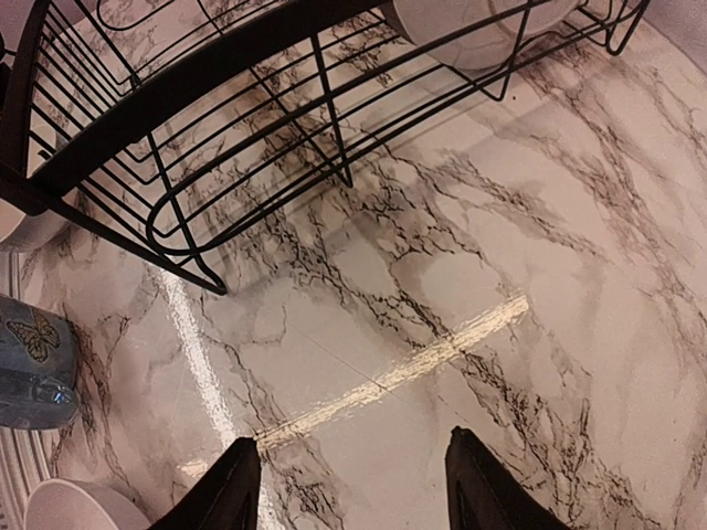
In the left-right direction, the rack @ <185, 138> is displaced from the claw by 13.6 cm to the left.
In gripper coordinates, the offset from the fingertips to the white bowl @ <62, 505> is 18.8 cm to the left, 12.8 cm down and 1.6 cm forward.
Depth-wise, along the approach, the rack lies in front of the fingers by 24.4 cm.
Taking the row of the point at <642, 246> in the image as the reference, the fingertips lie below it.
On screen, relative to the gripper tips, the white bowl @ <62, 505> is lower.
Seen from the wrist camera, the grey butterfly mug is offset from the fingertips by 21.1 cm to the left.
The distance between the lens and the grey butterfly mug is 19.7 cm.
